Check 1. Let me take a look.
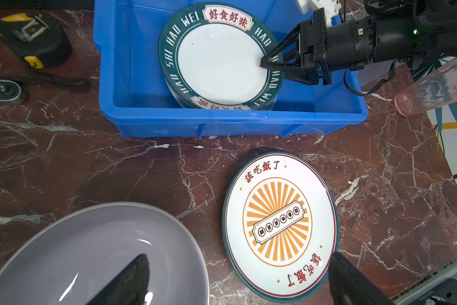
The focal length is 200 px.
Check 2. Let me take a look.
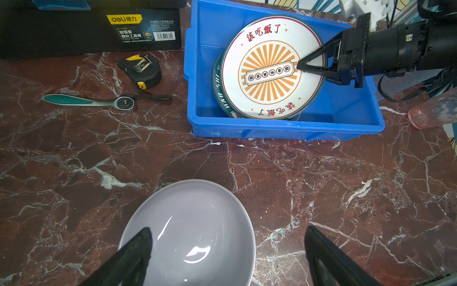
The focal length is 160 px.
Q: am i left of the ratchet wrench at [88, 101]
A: nope
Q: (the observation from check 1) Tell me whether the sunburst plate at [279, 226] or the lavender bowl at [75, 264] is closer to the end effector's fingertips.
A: the lavender bowl
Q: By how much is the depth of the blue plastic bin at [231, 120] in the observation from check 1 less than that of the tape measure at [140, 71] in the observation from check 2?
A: 6.7 cm
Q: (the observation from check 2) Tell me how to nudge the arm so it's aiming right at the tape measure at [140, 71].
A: 16.5 cm to the left, 6.3 cm up
